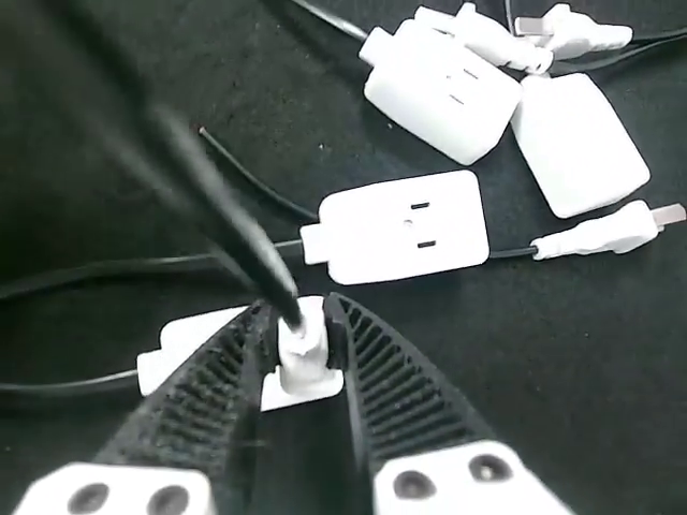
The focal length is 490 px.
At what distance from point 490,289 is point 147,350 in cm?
11.1

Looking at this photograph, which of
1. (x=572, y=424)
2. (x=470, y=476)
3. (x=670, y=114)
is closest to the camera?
(x=470, y=476)

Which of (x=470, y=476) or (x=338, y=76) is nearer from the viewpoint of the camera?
(x=470, y=476)

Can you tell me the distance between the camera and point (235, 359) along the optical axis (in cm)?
10.5

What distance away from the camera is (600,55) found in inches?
7.48

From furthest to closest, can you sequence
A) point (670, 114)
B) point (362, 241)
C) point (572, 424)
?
point (670, 114) > point (572, 424) > point (362, 241)

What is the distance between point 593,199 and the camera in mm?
165

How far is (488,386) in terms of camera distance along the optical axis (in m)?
0.16

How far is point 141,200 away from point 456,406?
0.11 meters

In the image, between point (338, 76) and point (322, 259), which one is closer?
point (322, 259)

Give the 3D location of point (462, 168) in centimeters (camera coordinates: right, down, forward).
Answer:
(4.4, -2.9, 17.1)

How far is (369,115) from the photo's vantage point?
0.17m

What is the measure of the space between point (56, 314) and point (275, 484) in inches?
3.16

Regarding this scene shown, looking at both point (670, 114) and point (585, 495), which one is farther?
point (670, 114)

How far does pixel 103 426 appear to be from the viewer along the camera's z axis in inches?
5.42

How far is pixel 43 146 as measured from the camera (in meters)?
0.15

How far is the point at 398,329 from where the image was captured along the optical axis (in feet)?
0.52

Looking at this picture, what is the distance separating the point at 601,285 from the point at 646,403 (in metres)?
0.04

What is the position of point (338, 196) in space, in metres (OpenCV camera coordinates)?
(0.000, -0.016, 0.145)

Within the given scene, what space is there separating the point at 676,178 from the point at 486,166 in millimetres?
79

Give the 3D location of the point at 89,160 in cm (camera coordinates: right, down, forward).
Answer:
(-7.5, -2.7, 14.9)

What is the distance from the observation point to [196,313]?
0.482ft

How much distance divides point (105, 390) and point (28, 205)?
5.9cm
